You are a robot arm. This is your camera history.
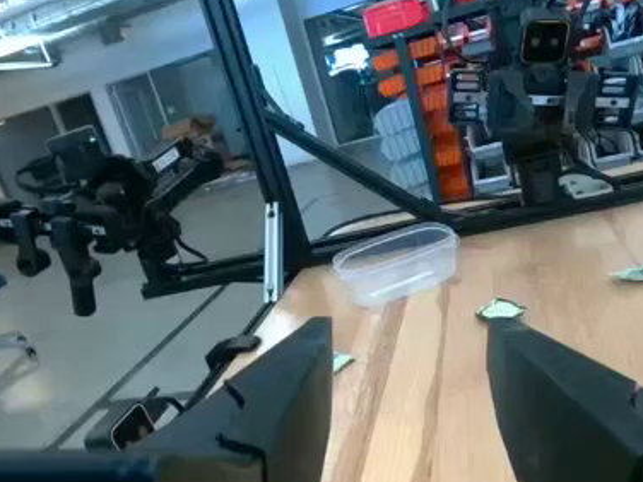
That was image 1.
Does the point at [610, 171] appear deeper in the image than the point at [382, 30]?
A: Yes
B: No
B
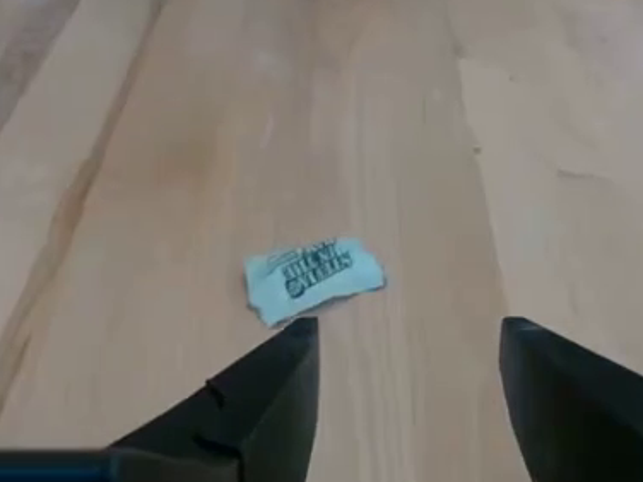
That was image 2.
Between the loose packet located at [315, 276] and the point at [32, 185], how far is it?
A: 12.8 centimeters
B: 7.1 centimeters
A
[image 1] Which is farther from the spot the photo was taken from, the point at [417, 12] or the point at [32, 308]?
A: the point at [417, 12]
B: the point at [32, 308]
B
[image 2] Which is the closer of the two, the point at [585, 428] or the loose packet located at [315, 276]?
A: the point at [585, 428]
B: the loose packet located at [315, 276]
A
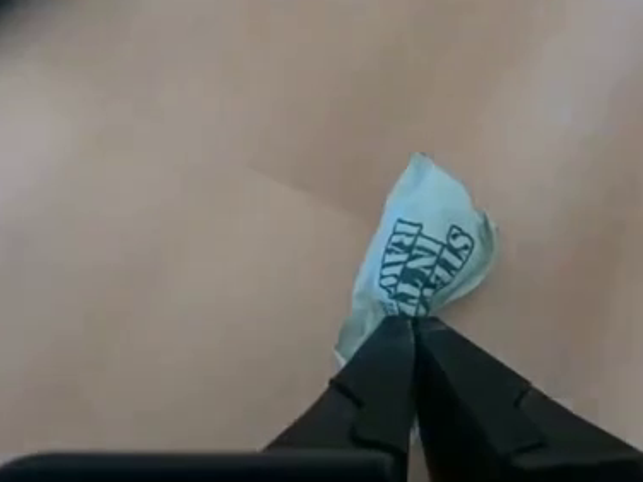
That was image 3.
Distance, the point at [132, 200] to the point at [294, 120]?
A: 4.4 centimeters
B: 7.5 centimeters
A
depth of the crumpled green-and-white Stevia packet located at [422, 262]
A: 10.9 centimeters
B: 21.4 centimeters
A
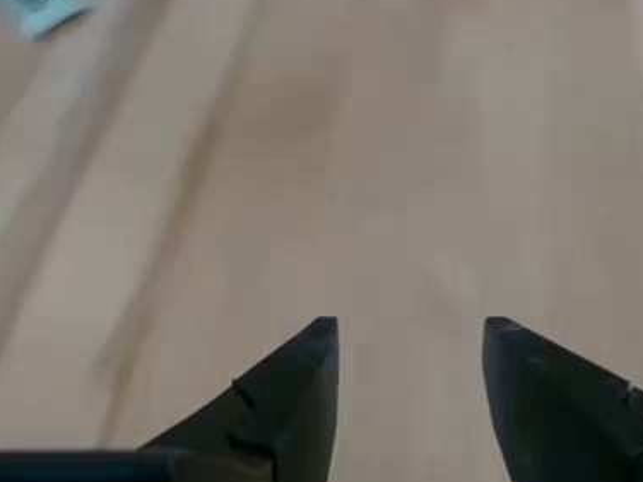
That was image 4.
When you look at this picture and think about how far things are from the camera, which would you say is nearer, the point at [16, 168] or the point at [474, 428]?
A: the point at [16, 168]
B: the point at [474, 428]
B
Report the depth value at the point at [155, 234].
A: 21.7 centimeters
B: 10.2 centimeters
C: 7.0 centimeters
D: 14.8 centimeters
A
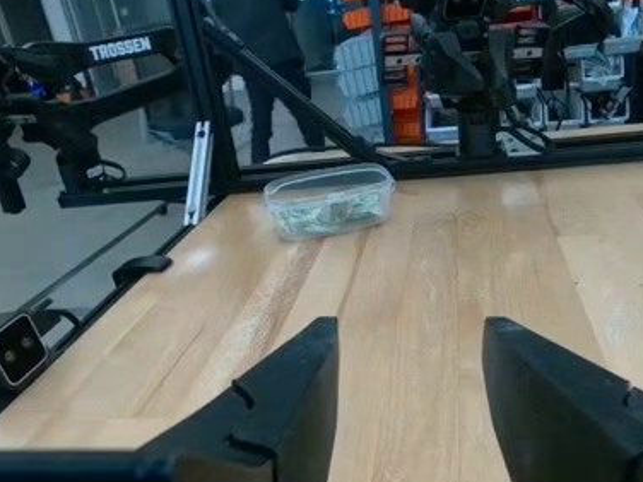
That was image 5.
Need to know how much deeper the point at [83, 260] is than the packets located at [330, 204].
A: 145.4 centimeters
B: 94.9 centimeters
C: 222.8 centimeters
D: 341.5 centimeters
C
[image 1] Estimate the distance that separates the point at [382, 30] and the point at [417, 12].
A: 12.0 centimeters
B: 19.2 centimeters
B
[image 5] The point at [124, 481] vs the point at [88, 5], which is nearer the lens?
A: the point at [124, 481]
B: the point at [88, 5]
A
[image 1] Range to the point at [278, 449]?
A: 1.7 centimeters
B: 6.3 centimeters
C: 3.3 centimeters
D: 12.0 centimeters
B
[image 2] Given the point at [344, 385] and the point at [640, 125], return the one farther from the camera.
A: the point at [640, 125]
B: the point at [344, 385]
A
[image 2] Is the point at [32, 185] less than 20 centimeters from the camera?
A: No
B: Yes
A
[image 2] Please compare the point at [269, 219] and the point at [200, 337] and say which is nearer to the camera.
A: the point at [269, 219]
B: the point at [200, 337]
B
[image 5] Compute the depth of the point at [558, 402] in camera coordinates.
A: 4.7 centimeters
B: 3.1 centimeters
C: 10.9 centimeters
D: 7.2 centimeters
D
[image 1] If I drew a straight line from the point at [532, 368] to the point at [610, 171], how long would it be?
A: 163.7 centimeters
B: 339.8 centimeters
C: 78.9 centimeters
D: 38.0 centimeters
C
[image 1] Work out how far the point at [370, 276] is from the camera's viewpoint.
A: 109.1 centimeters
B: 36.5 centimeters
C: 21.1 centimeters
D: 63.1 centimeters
D
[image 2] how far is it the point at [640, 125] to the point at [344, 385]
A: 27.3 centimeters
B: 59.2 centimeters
A
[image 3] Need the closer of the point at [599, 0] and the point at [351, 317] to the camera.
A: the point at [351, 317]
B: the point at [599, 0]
A
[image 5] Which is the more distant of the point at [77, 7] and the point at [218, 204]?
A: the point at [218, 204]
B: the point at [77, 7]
B
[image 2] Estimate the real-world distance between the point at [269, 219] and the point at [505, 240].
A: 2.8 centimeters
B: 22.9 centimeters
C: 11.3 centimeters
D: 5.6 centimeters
C
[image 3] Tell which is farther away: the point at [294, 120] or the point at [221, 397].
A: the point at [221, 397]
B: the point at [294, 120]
B
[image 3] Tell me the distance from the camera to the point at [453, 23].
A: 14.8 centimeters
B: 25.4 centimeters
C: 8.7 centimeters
A
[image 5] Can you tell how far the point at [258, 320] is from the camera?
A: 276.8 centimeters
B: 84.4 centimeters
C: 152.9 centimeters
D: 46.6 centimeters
D
